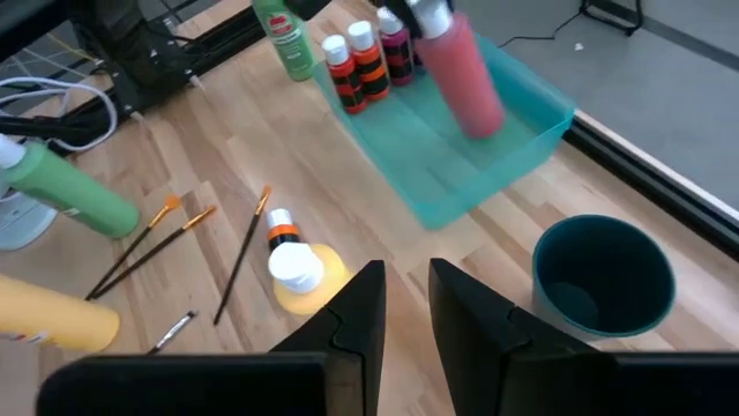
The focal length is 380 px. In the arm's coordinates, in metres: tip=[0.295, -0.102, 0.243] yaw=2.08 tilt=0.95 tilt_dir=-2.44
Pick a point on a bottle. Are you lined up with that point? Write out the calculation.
Bottle: at (469, 75)
Spot straight below the gripper: (465, 386)
Gap right in the picture ≈ 0.040 m
Gap up in the picture ≈ 0.248 m
Picture right, in the arm's axes = (cos(yaw), sin(yaw)) = (cos(2.08), sin(2.08)) = (-0.487, 0.873)
Picture up, in the arm's axes = (-sin(yaw), cos(yaw)) = (-0.873, -0.487)
Move = gap right × picture right + gap up × picture up = 0.040 × (-0.487, 0.873) + 0.248 × (-0.873, -0.487) = (-0.236, -0.086) m
Target = tip + move = (0.295, -0.102) + (-0.236, -0.086) = (0.059, -0.188) m
Length of the move = √((-0.236)² + (-0.086)²) = 0.251 m
Lined up (within 0.02 m)? 0.251 ≥ 0.02, so no
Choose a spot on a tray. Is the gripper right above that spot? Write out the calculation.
Tray: at (507, 138)
Spot straight below the gripper: (465, 386)
Gap right in the picture ≈ 0.078 m
Gap up in the picture ≈ 0.257 m
Picture right, in the arm's axes = (cos(yaw), sin(yaw)) = (cos(2.08), sin(2.08)) = (-0.487, 0.873)
Picture up, in the arm's axes = (-sin(yaw), cos(yaw)) = (-0.873, -0.487)
Move = gap right × picture right + gap up × picture up = 0.078 × (-0.487, 0.873) + 0.257 × (-0.873, -0.487) = (-0.262, -0.057) m
Target = tip + move = (0.295, -0.102) + (-0.262, -0.057) = (0.033, -0.159) m
Length of the move = √((-0.262)² + (-0.057)²) = 0.268 m
Lined up (within 0.02 m)? 0.268 ≥ 0.02, so no
